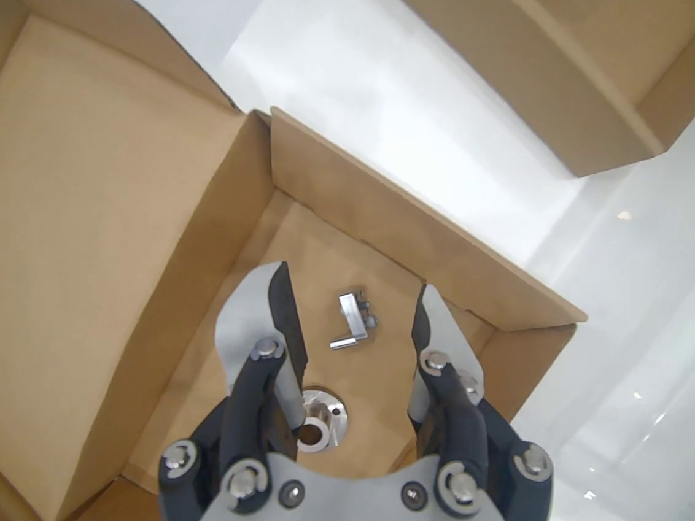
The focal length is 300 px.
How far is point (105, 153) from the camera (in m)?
0.162
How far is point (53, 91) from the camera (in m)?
0.165
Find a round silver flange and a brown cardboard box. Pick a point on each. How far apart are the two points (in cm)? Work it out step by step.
Round silver flange: at (323, 429), depth: about 22.5 cm
Brown cardboard box: at (115, 200), depth: about 16.2 cm
Difference across the image: about 19.6 cm
Depth difference = 22.5 - 16.2 = 6.3 cm
Straight-line distance = sqrt(difference across the image^2 + depth difference^2) = sqrt(19.6^2 + 6.3^2) = 20.6 cm
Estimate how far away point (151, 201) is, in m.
0.158
